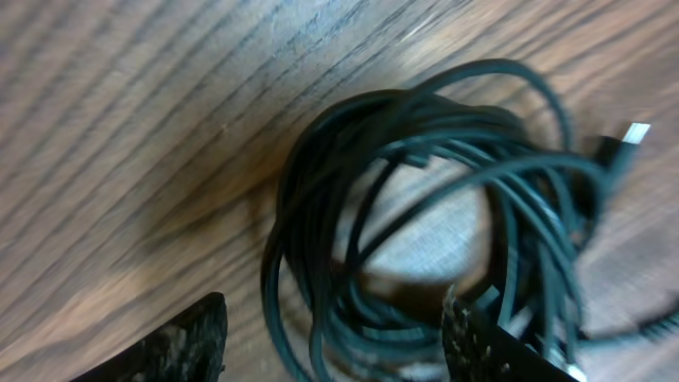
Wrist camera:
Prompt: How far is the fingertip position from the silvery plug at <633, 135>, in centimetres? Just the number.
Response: 12.2

